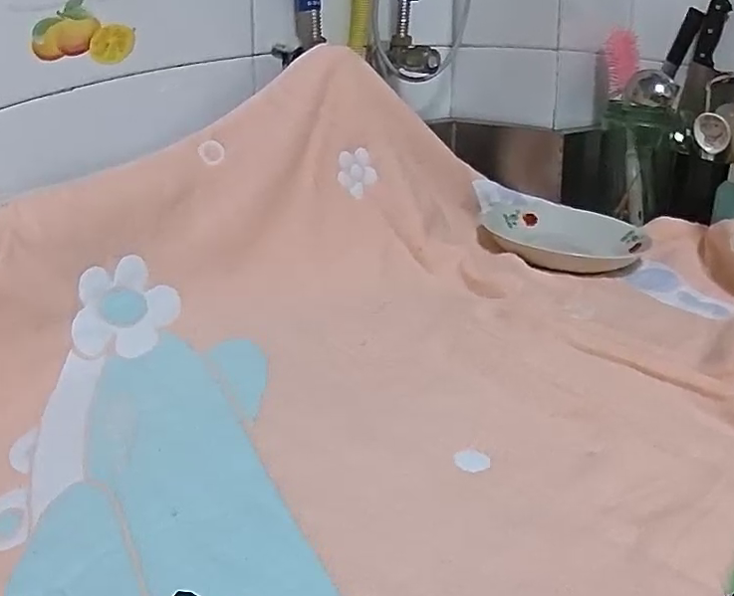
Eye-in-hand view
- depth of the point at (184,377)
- Roughly 44.2 centimeters from the viewpoint.
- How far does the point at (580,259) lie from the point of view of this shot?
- 56.4 centimeters, roughly.
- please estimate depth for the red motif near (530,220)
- That's 70.4 centimeters.
